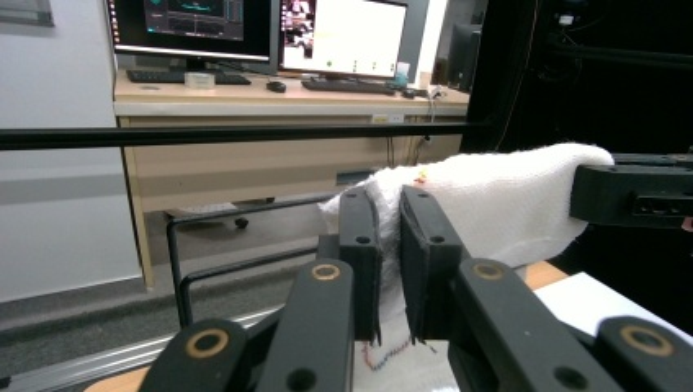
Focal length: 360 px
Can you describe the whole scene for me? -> A black two-fingered gripper in the foreground is at a piece of fabric, which also reaches another black mechanical arm on the right. Behind a black metal bar there is a wooden desk with computer screens, keyboards and a mouse. The room looks like an office or lab with a grey floor.
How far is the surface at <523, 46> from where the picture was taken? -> 131.3 centimeters
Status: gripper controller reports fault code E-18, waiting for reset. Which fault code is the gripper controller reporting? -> The gripper controller is reporting fault code E-18.
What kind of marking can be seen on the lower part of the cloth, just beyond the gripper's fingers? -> Reddish and blue stitch-like lines
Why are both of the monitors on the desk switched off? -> They aren't off; both monitors on the desk are lit and showing images.
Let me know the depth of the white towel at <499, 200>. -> 14.6 centimeters
